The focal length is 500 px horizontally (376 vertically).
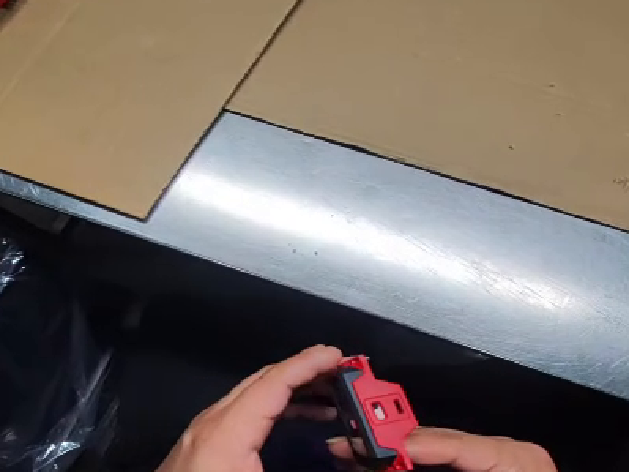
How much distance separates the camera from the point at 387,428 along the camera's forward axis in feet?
0.629

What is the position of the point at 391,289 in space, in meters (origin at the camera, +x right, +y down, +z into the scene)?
(0.046, 0.044, 0.304)

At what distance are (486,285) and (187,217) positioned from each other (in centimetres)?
19.1

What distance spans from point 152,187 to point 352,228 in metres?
0.130

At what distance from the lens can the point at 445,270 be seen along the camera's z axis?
1.017 ft

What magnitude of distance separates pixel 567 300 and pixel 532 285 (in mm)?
24

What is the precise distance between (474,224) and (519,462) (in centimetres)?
18.2

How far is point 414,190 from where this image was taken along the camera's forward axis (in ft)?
1.083

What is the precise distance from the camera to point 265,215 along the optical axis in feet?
1.050

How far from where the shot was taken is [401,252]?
314 millimetres

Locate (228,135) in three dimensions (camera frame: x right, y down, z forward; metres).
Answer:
(-0.056, -0.083, 0.338)

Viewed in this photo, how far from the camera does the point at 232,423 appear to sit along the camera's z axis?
0.645 ft

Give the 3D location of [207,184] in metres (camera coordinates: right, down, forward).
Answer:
(-0.069, -0.042, 0.325)

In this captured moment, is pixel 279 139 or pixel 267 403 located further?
pixel 279 139

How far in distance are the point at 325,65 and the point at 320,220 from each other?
0.449 feet

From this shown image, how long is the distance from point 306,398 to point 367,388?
8.0cm

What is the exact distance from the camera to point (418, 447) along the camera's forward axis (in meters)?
0.201

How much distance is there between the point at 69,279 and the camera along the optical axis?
48.7 centimetres

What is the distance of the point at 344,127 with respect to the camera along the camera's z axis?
343 millimetres
